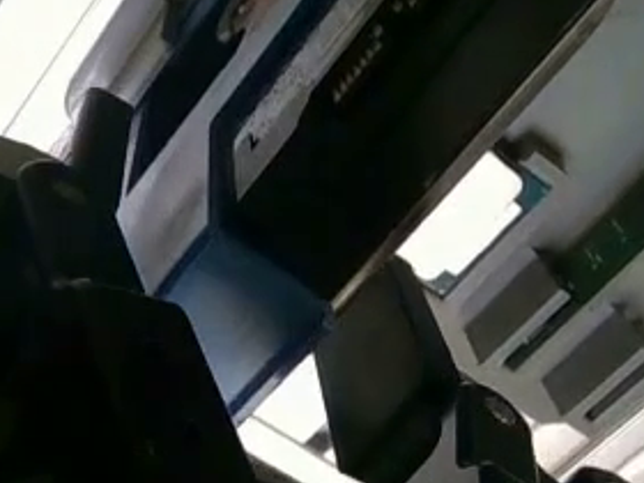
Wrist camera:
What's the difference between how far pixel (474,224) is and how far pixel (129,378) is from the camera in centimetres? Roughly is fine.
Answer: It's 19cm deeper.
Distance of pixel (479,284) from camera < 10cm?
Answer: No.
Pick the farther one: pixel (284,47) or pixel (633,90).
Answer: The more distant is pixel (633,90).
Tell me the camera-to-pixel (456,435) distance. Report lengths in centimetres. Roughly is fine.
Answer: The depth is 12cm.
